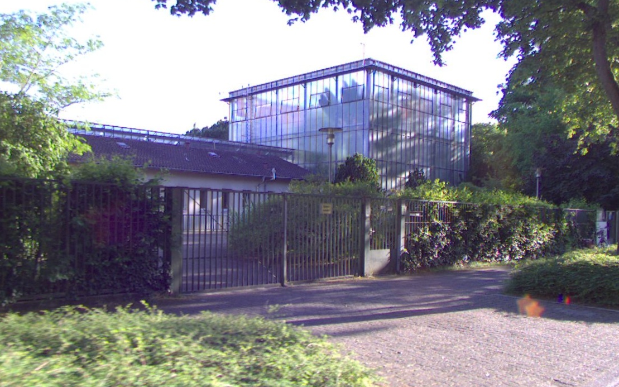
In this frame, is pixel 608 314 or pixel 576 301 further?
pixel 576 301

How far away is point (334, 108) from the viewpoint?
1725 inches

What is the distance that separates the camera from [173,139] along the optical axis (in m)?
35.5

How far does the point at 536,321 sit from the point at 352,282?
3.59 metres

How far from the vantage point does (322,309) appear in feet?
26.7

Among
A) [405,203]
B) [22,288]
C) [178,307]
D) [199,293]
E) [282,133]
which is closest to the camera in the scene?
[22,288]

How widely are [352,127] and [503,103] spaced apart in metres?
11.9

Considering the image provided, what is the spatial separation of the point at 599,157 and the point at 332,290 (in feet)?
78.4

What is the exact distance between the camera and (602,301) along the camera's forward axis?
980 cm

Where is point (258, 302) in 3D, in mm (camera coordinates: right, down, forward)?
(-764, 1557, 8115)

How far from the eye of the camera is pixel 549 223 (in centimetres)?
1951

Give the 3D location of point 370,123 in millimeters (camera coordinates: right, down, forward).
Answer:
(4051, -4653, 39664)

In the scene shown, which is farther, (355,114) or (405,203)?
(355,114)

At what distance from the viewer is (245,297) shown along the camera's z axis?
8541 mm

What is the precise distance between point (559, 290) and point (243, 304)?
5736 mm

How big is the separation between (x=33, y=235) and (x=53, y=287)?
0.76 metres

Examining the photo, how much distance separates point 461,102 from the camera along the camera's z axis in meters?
49.0

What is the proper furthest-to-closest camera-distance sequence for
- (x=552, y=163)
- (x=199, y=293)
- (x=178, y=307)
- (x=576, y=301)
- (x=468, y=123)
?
1. (x=468, y=123)
2. (x=552, y=163)
3. (x=576, y=301)
4. (x=199, y=293)
5. (x=178, y=307)

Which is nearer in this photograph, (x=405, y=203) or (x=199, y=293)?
(x=199, y=293)

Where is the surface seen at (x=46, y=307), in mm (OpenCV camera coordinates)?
(-3435, 1430, 6804)

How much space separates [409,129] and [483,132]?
1949 cm

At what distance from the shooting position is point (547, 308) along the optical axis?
9083 mm

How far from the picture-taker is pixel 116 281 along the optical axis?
7646 millimetres
